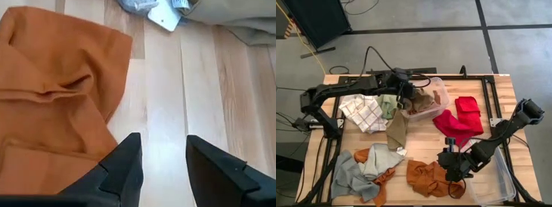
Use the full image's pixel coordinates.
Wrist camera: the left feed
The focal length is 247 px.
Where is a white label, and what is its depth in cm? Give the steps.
Location: (163, 16)
Edge pixels: (156, 5), (179, 19)
Size in the image = sqrt((179 - 156)^2 + (19 - 5)^2) = 27 px
Real size: about 3.2 cm
Distance = focal length * real size / size in the image = 247 * 3.2 / 27 = 29.3 cm
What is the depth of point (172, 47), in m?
0.284
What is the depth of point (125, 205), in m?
0.064
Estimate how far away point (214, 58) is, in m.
0.292
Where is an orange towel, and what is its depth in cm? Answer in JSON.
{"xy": [20, 100], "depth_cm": 19.5}
